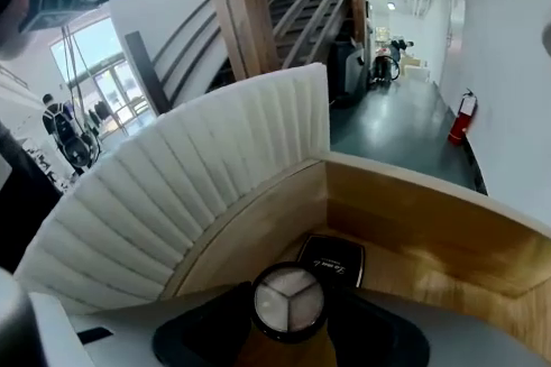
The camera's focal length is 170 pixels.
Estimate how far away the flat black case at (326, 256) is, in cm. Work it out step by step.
True size ≈ 6.7 cm
Edge pixels: (302, 248), (364, 269)
Apparent size = sqrt((364 - 302)^2 + (269 - 248)^2) = 65 px
Distance = focal length * true size / apparent size = 170 * 6.7 / 65 = 17.5 cm
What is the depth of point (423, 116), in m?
1.483
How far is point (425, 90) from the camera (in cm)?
208.8
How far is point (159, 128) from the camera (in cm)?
6.9
